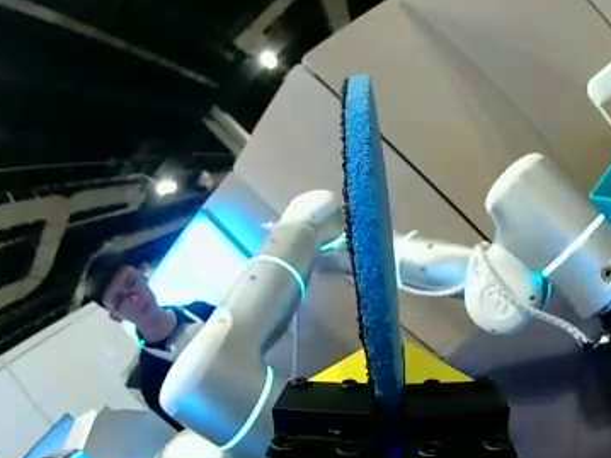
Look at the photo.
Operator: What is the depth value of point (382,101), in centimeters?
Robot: 160.7 centimeters
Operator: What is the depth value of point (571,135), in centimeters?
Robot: 157.2 centimeters
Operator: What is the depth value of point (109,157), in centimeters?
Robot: 532.7 centimeters
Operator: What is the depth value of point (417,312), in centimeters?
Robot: 198.9 centimeters
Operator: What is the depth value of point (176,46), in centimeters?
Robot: 448.3 centimeters
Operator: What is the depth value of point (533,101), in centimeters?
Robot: 160.0 centimeters
